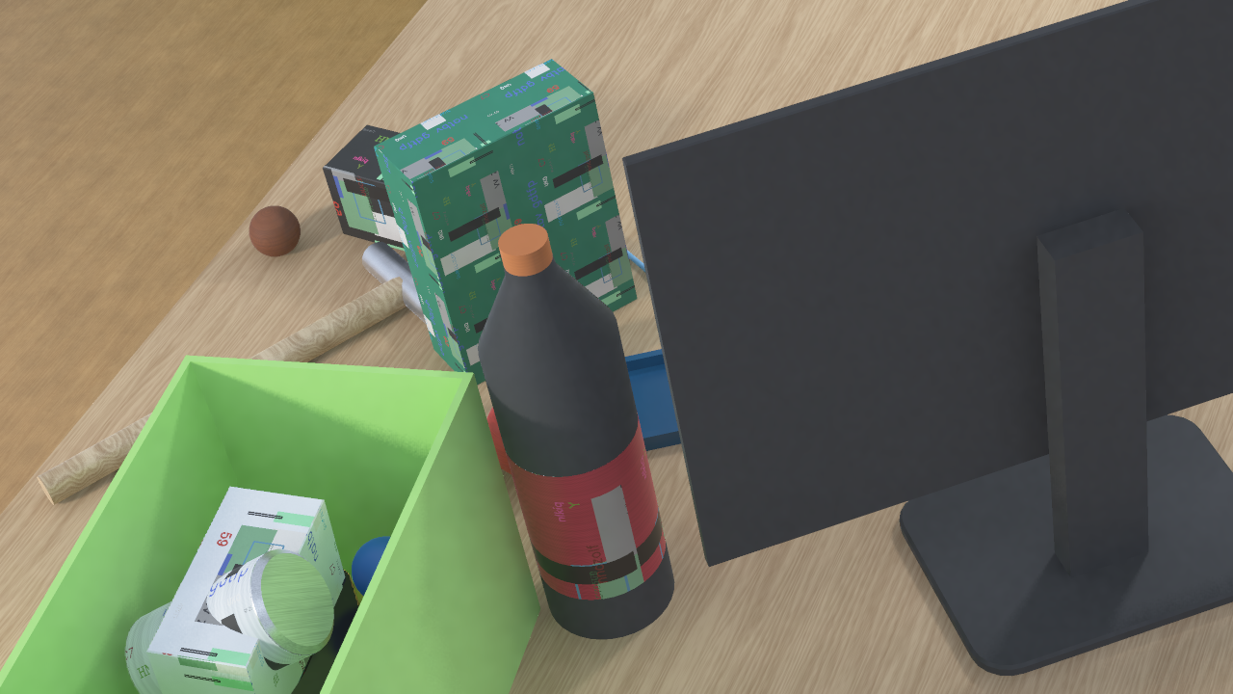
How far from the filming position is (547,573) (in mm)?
1473

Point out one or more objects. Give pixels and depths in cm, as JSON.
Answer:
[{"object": "monitor", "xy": [971, 323], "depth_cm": 132.5}, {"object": "box", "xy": [228, 545], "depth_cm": 134.8}]

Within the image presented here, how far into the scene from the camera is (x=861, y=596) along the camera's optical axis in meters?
1.484

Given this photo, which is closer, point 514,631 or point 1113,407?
point 1113,407

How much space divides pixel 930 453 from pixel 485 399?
429 mm

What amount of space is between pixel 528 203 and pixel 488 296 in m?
0.078

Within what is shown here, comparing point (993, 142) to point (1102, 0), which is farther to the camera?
point (1102, 0)

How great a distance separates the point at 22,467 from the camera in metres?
3.012

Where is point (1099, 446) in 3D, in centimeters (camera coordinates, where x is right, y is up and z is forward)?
(30.0, -6.2, 138.2)

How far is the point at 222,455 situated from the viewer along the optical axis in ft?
4.874

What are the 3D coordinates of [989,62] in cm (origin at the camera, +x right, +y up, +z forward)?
(20.3, 15.5, 121.0)

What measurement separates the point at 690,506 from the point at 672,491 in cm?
2.1

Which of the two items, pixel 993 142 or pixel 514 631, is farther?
pixel 514 631

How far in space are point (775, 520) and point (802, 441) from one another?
0.207ft

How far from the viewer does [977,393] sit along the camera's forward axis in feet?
4.470

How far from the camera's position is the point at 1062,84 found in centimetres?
123.3

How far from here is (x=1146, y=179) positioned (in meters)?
1.294

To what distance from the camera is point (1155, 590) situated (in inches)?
56.39
